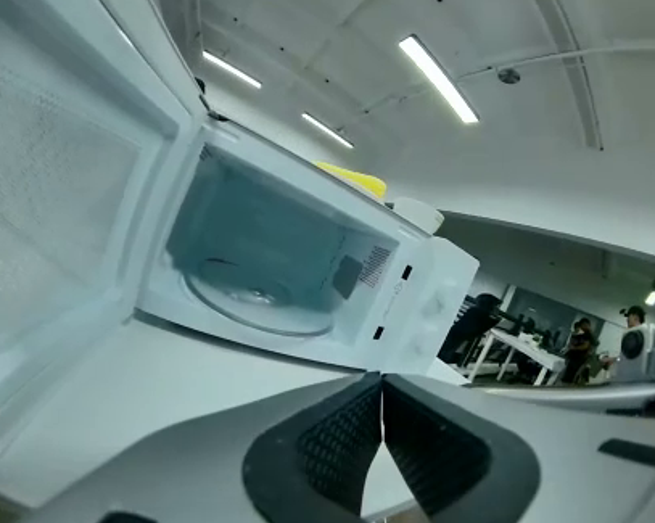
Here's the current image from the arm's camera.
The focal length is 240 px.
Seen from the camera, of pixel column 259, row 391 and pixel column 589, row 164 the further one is pixel column 589, row 164.
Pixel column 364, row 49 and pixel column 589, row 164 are 3.2 m apart.
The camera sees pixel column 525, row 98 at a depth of 1.8 m.
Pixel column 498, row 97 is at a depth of 2.0 m.
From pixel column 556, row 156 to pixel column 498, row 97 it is 1.0 m.
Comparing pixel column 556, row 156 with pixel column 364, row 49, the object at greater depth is pixel column 364, row 49.
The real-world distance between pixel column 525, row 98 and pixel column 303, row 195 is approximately 3.2 m.
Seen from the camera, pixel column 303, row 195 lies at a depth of 0.3 m.
